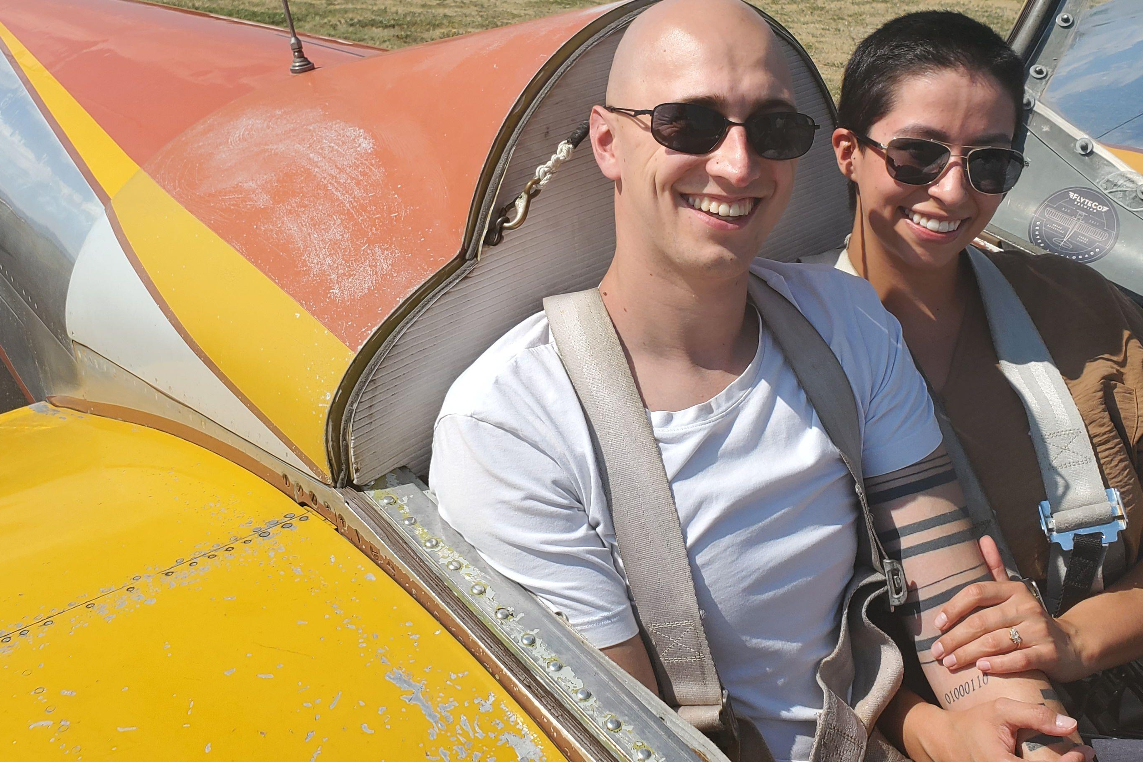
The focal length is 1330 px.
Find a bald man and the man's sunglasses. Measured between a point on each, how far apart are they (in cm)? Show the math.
Bald man: at (705, 395), depth ≈ 106.0 cm
Man's sunglasses: at (715, 125), depth ≈ 103.0 cm
Offset across the image ≈ 21.4 cm
Depth offset = 106.0 - 103.0 = 3.0 cm
Total distance = √(offset across the image² + depth offset²) = √(21.4² + 3.0²) = 21.6 cm
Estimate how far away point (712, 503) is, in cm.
102.3
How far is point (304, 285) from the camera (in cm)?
129.1
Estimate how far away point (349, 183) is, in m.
1.329
